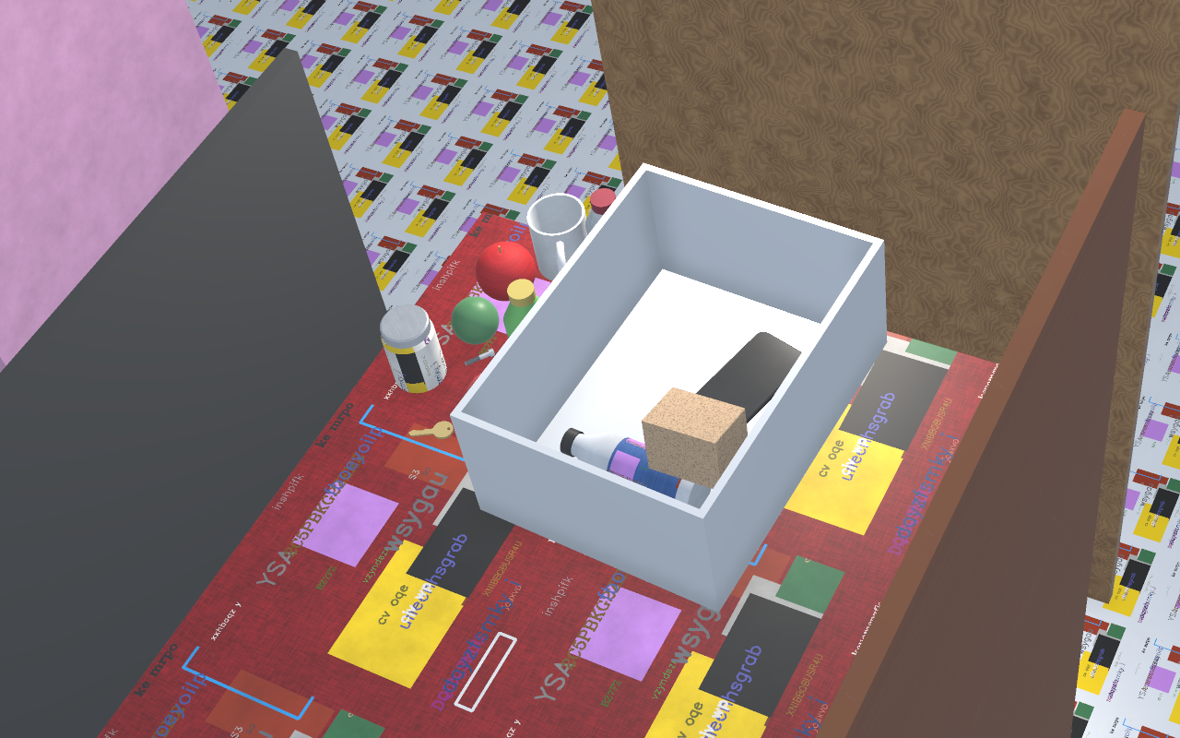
- straight-line distance the point at (194, 315) to the ball located at (475, 320): 0.37 m
- the jar located at (412, 349) z distance from camera: 2.08 m
- true distance the key located at (437, 431) to the phone located at (752, 374): 0.37 m
- the point at (304, 517) range from camera: 2.05 m
- the ball located at (475, 320) camera range: 2.14 m
- the key located at (437, 431) depth value: 2.10 m
- the phone located at (752, 374) camera range: 2.08 m
